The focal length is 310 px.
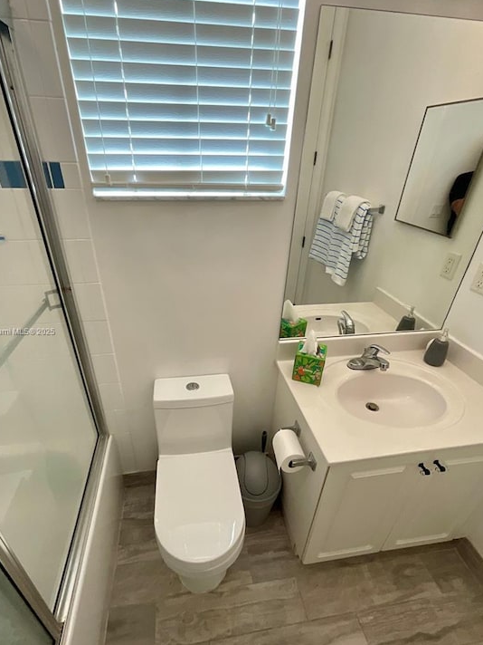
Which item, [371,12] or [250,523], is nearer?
[371,12]

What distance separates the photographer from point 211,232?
44.5 inches

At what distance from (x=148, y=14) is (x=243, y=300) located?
0.89 meters

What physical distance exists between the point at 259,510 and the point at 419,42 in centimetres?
186

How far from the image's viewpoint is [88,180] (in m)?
0.97

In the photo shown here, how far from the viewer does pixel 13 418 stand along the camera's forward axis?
1.23 m

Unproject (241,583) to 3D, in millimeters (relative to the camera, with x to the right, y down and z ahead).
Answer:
(-1, 1107, 1296)

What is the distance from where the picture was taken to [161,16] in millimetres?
857

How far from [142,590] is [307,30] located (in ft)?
6.73

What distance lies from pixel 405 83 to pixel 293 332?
3.17 feet

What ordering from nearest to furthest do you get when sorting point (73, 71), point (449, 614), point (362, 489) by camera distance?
point (73, 71)
point (362, 489)
point (449, 614)

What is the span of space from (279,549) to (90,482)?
91 cm

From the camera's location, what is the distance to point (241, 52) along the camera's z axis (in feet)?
3.02

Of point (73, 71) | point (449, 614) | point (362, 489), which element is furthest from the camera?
point (449, 614)

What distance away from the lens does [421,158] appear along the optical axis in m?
1.27

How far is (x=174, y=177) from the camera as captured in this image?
103cm

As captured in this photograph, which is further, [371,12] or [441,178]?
[441,178]

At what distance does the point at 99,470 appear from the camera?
1321mm

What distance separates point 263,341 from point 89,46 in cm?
111

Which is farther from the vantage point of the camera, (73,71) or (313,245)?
(313,245)

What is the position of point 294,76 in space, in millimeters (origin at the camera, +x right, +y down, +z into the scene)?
(155, -732, 973)

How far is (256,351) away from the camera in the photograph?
142 cm

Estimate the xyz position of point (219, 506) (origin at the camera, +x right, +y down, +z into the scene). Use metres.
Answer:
(-0.09, 0.70, 1.17)
